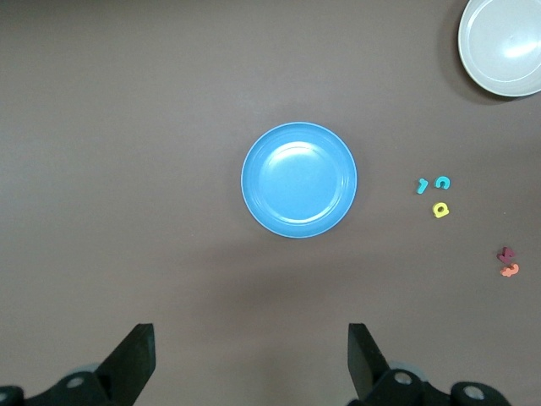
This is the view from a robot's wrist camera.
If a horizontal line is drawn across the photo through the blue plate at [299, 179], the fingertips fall below it.
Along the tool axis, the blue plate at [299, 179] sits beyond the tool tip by 0.419 meters.
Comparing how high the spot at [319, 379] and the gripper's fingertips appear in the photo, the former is lower.
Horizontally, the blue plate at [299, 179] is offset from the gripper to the right.
